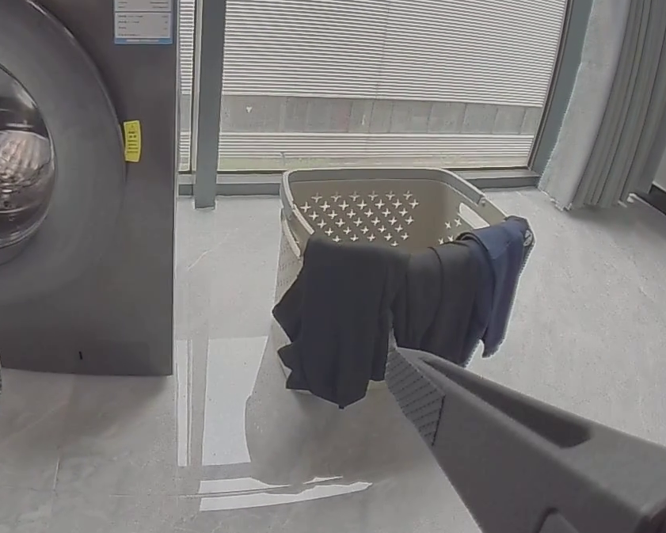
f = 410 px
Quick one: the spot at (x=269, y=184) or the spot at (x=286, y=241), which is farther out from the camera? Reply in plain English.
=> Of the two, the spot at (x=286, y=241) and the spot at (x=269, y=184), the farther is the spot at (x=269, y=184).
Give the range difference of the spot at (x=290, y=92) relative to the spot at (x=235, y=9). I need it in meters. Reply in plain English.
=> Taking the spot at (x=235, y=9) as the reference, the spot at (x=290, y=92) is farther away by 0.23 m.
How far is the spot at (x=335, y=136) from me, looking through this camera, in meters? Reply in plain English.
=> From the viewpoint of this photo, the spot at (x=335, y=136) is 1.43 m away.
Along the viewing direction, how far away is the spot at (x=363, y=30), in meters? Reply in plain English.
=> The spot at (x=363, y=30) has a depth from the camera of 1.23 m.
